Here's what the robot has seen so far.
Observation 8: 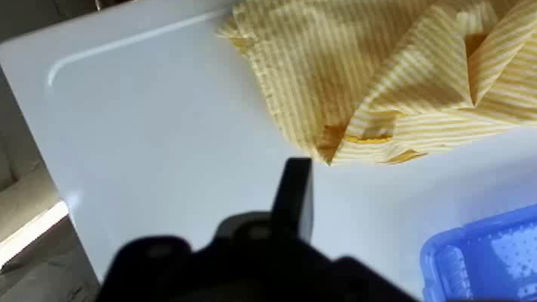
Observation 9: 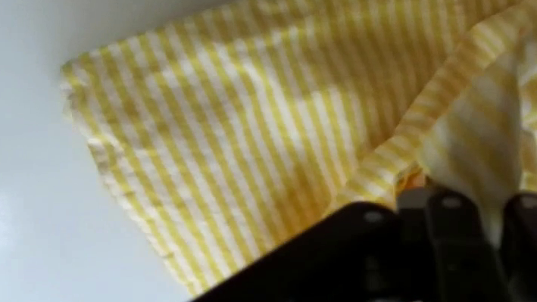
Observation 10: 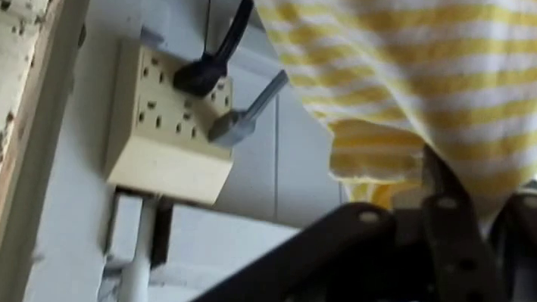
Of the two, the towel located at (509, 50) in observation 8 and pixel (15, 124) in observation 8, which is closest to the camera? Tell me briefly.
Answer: Should be the towel located at (509, 50) in observation 8.
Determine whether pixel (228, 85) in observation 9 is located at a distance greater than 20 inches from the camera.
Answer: No
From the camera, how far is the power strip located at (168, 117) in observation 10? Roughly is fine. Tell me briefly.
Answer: Roughly 16 inches.
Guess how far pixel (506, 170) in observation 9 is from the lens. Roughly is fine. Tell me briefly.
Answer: I'd say 6 inches.
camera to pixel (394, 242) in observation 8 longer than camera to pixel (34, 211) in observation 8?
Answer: No
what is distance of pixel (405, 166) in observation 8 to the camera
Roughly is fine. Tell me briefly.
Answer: Maybe 24 inches.
